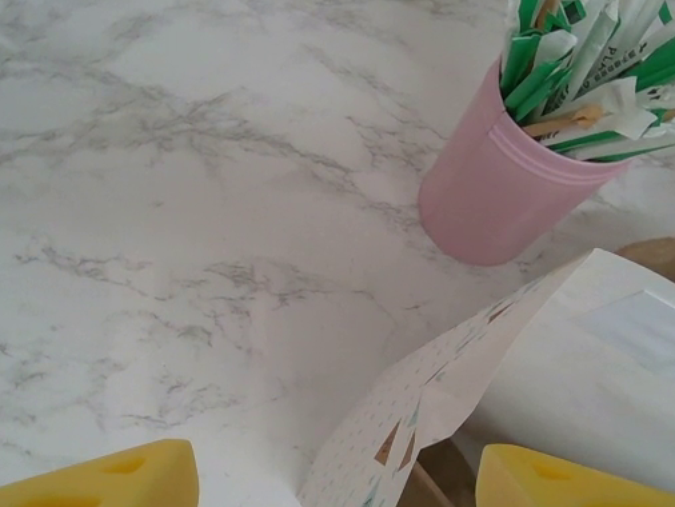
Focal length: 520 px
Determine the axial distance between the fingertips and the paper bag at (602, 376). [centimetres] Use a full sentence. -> Along the gripper's pointing direction, the paper bag at (602, 376) lies ahead of the fingertips by 11 centimetres.
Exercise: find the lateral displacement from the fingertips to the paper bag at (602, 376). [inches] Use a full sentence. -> To be in line with the paper bag at (602, 376), the fingertips should slide 4 inches to the right.
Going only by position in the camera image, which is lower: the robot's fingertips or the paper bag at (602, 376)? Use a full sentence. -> In the camera image, the robot's fingertips appear lower than the paper bag at (602, 376).
